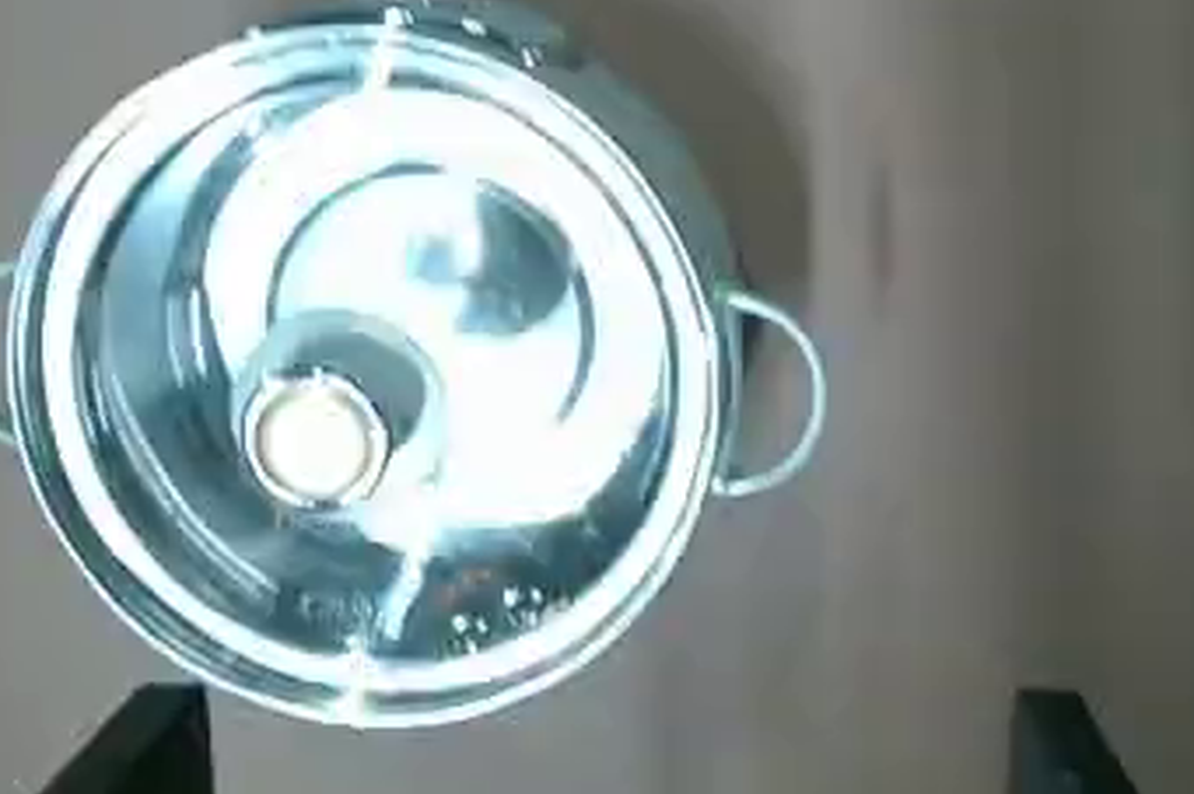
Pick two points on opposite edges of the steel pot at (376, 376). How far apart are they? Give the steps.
True size ≈ 24.9 cm
Edge pixels: (130, 91), (633, 622)
Size in the image = √((633 - 130)² + (622 - 91)²) = 731 px
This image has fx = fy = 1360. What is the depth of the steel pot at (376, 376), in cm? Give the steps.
Depth = focal length · true size / size in the image = 1360 · 24.9 / 731 = 46.3 cm
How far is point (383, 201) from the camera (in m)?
0.530
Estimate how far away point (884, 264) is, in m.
0.577
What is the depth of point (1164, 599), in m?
0.599
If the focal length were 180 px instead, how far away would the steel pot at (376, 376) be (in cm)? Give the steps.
Depth = focal length · true size / size in the image = 180 · 24.9 / 731 = 6.1 cm
